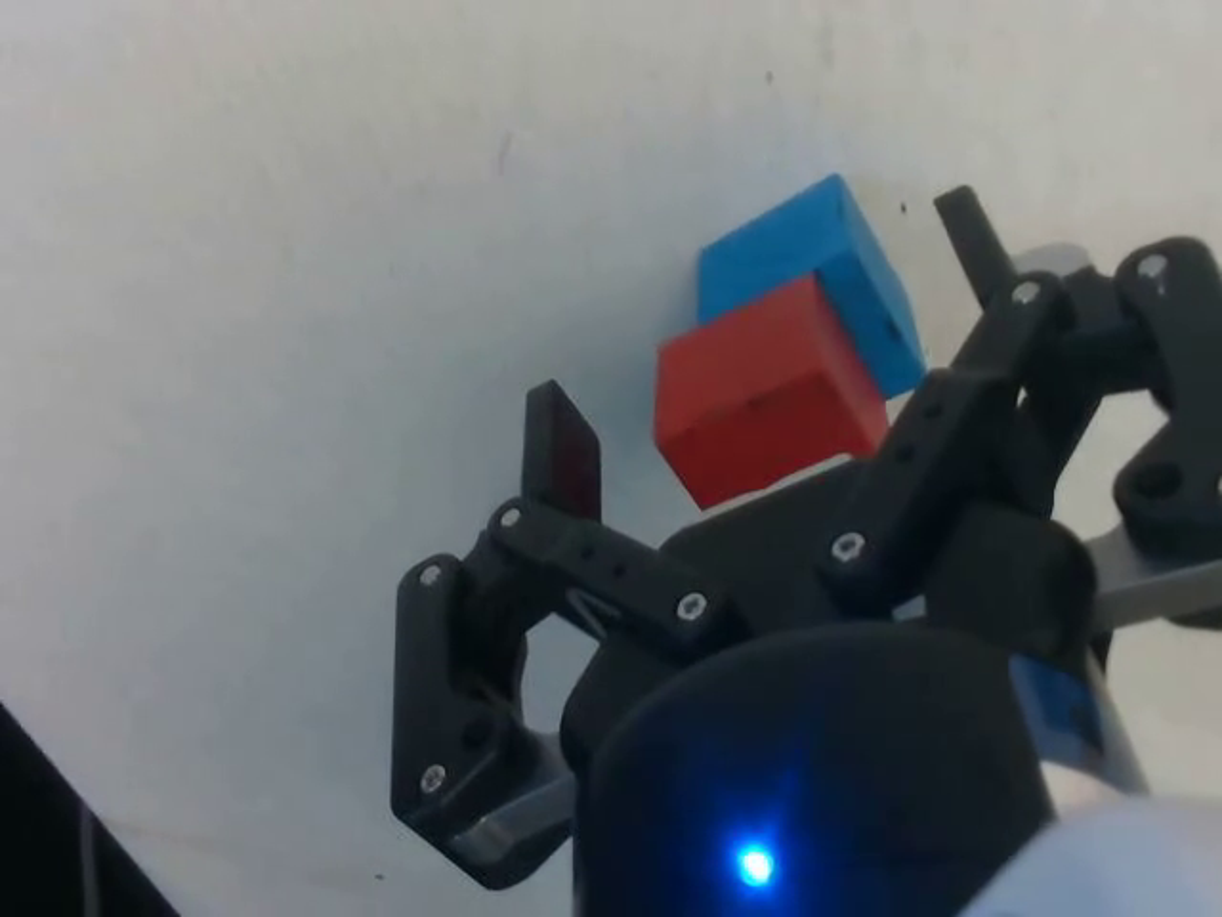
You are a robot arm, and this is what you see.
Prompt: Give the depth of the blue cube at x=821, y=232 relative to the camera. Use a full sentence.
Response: The camera sees the blue cube at x=821, y=232 at a depth of 32.9 cm.

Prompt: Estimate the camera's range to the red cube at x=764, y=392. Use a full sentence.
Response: The red cube at x=764, y=392 appears at a camera distance of 28.2 cm.

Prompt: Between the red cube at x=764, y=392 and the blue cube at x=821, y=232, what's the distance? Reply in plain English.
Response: Straight-line distance, the red cube at x=764, y=392 to the blue cube at x=821, y=232: 7.1 cm.

